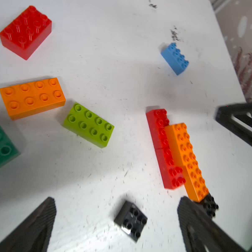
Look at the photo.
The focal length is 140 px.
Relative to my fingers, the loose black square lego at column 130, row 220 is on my right.
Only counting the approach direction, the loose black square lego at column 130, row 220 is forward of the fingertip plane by 4.7 centimetres.
